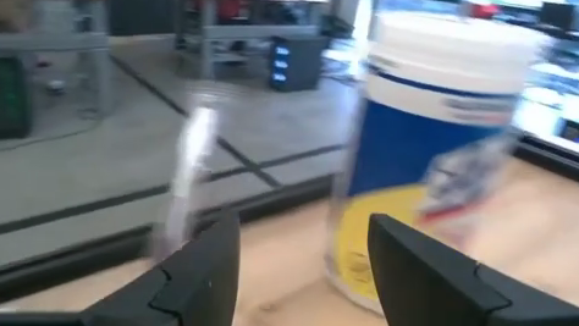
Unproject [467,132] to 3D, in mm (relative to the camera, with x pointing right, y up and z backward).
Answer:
(104, 18, -236)

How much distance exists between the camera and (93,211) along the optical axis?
1.857 metres

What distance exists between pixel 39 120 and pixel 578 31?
4.257 m

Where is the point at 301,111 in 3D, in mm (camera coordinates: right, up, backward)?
(96, 448, -3465)

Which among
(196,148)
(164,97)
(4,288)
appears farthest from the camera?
(164,97)

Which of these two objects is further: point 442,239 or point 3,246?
point 3,246

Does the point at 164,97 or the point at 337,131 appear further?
the point at 164,97

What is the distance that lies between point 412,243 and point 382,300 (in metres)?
0.020

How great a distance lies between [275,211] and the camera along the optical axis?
41.2cm

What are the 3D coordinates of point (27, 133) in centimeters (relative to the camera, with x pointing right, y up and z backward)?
(-171.3, 19.2, -249.1)

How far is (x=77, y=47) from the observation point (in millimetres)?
2668

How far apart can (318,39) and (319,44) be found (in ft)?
0.159

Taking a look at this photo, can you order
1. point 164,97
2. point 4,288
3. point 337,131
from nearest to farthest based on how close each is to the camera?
point 4,288 → point 337,131 → point 164,97

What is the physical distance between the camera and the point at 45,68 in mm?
3170

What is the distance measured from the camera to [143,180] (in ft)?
7.096

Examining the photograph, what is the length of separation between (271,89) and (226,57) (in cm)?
55.5

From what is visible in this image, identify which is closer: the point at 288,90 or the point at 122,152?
the point at 122,152

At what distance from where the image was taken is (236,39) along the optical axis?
3668 millimetres

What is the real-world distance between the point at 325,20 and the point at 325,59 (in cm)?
45.7

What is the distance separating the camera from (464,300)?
0.065m

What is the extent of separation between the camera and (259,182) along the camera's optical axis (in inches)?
89.89

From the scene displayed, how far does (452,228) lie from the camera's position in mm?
267

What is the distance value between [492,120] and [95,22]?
3037 mm
